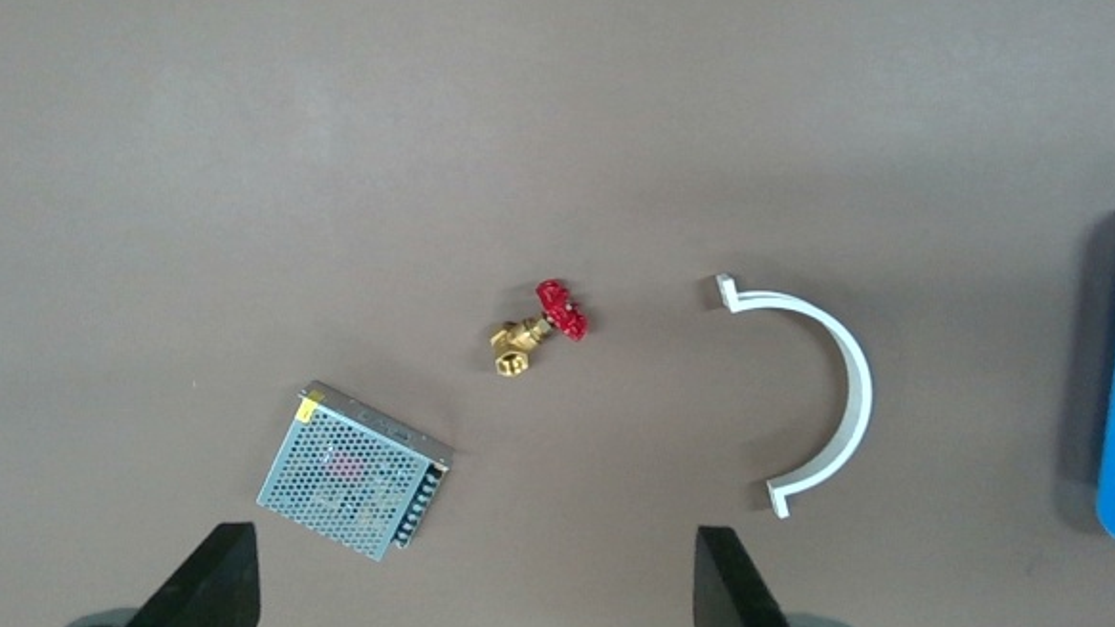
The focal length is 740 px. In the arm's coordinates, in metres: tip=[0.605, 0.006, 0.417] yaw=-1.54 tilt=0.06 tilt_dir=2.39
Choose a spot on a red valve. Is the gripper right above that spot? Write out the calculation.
Red valve: at (561, 308)
Where the gripper would land: (533, 294)
Gap right in the picture ~ 0.021 m
Gap up in the picture ~ -0.005 m
Picture right, in the arm's axes = (cos(yaw), sin(yaw)) = (cos(-1.54), sin(-1.54)) = (0.031, -1.000)
Picture up, in the arm's axes = (-sin(yaw), cos(yaw)) = (1.000, 0.031)
Move = gap right * picture right + gap up * picture up = 0.021 * (0.031, -1.000) + (-0.005) * (1.000, 0.031) = (-0.004, -0.021) m
Target = tip + move = (0.605, 0.006) + (-0.004, -0.021) = (0.601, -0.015) m
Distance to move = sqrt((-0.004)**2 + (-0.021)**2) = 0.021 m
Lined up (within 0.02 m)? 0.021 >= 0.02, so no
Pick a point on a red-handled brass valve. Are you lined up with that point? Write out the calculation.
Red-handled brass valve: at (513, 341)
Where the gripper would land: (533, 294)
Gap right in the picture ~ -0.016 m
Gap up in the picture ~ -0.032 m
Picture right, in the arm's axes = (cos(yaw), sin(yaw)) = (cos(-1.54), sin(-1.54)) = (0.031, -1.000)
Picture up, in the arm's axes = (-sin(yaw), cos(yaw)) = (1.000, 0.031)
Move = gap right * picture right + gap up * picture up = -0.016 * (0.031, -1.000) + (-0.032) * (1.000, 0.031) = (-0.032, 0.015) m
Target = tip + move = (0.605, 0.006) + (-0.032, 0.015) = (0.573, 0.021) m
Distance to move = sqrt((-0.032)**2 + 0.015**2) = 0.035 m
Lined up (within 0.02 m)? 0.035 >= 0.02, so no
